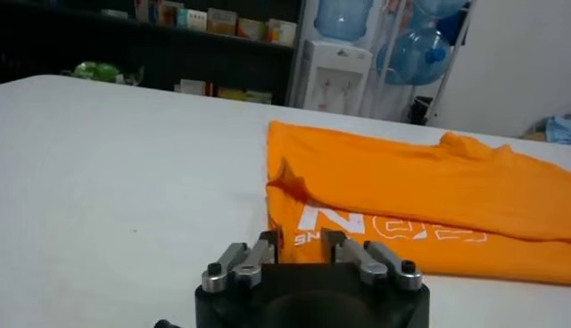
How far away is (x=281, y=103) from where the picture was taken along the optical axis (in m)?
1.787

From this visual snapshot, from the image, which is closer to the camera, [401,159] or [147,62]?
[401,159]

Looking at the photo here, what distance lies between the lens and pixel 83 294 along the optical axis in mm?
177

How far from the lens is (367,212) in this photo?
0.294 m

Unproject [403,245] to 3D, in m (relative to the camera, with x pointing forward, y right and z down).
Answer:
(0.258, 0.103, 0.070)

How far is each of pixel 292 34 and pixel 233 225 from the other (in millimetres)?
1372

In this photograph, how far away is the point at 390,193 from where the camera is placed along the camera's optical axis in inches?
13.24

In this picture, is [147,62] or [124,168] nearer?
[124,168]

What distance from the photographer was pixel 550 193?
40.5 cm

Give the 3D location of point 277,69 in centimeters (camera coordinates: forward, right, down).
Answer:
(171.4, -6.1, -56.4)

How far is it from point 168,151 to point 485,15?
2.090m

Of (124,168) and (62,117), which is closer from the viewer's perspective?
(124,168)

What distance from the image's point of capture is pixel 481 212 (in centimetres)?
33.0

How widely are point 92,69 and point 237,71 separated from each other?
0.730 meters

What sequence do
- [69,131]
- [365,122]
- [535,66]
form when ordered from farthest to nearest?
[535,66] → [365,122] → [69,131]

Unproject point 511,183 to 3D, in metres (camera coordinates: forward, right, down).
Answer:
(0.417, 0.322, 0.025)

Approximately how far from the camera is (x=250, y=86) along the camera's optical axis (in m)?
1.747

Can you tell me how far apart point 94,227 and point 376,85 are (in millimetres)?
1857

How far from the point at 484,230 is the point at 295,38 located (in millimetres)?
1350

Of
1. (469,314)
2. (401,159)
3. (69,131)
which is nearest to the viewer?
(469,314)

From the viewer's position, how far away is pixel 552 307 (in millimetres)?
224

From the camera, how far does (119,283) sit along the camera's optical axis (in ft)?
0.616

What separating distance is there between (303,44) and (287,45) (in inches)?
7.32
